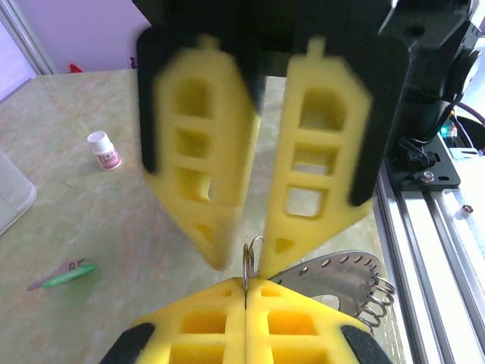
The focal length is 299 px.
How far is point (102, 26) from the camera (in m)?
0.67
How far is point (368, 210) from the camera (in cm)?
7.6
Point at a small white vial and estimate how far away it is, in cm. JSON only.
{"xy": [104, 149], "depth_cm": 40.3}
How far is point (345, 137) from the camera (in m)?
0.07
